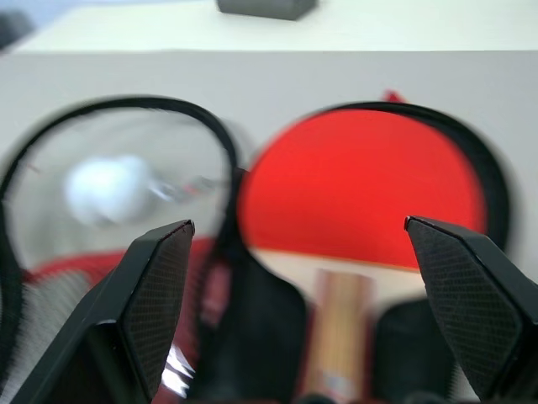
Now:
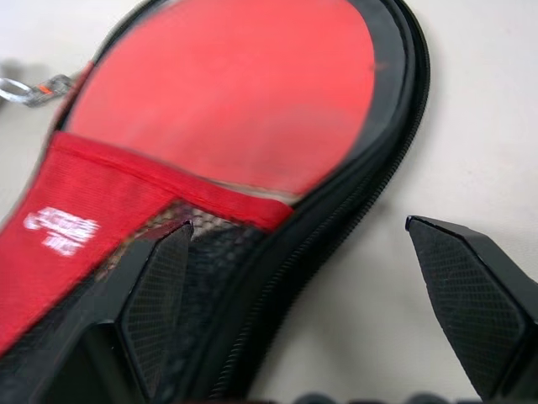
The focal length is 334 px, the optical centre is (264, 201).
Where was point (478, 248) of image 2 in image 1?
on the gripper
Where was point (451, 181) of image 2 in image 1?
out of view
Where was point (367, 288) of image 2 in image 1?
hidden
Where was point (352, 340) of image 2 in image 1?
hidden
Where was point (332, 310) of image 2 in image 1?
hidden
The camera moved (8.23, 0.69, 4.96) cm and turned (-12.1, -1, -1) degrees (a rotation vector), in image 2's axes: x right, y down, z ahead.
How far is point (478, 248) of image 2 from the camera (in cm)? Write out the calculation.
Match in image 1: it moves with the camera, so can't triangulate
Estimated depth ~ 7.4 cm
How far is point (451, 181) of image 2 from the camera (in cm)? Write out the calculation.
Match in image 1: out of view, so can't triangulate
Estimated depth ~ 12.9 cm
